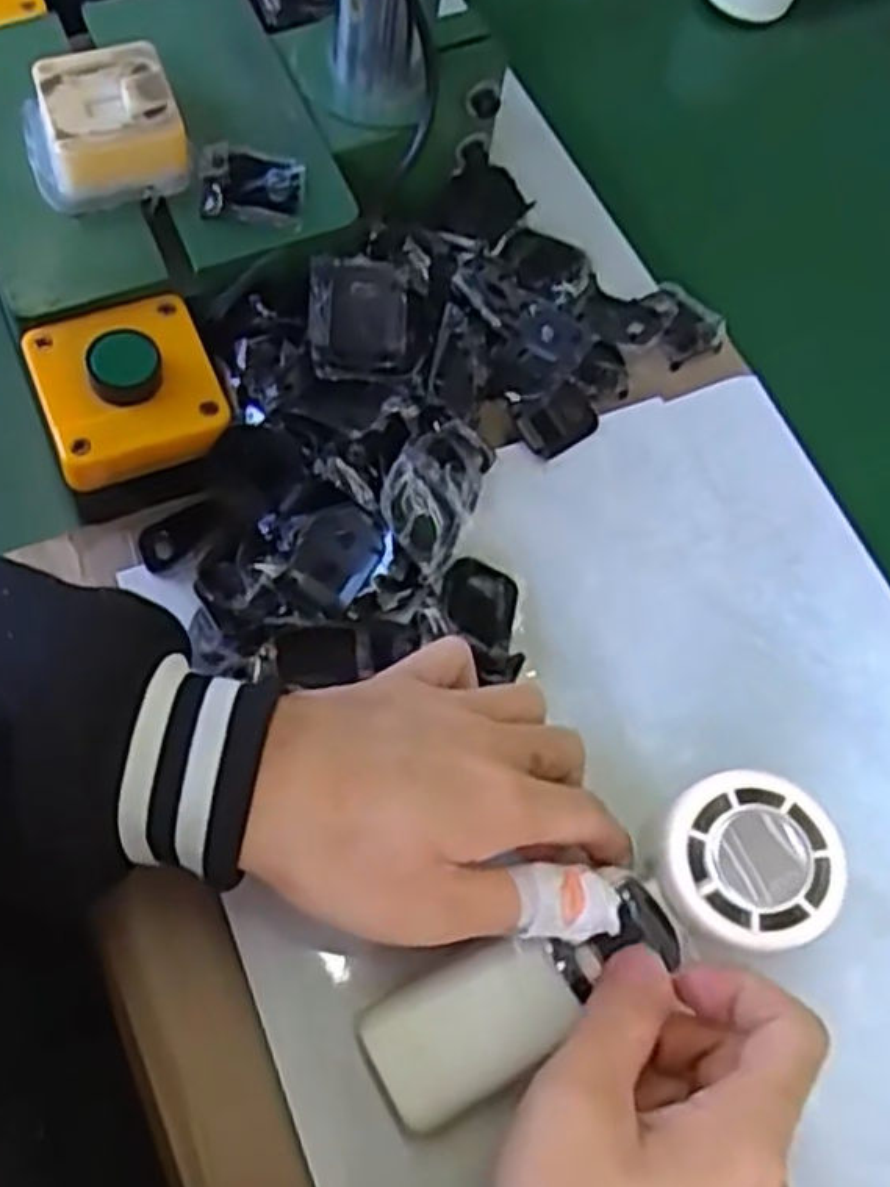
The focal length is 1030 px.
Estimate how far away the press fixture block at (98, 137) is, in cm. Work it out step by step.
Opposite edges: (87, 50), (119, 205)
Actual size ≈ 6.8 cm
Size in the image = √((119 - 87)² + (205 - 50)²) = 158 px
Distance from the camera = focal length × actual size / size in the image = 1030 × 6.8 / 158 = 44.3 cm
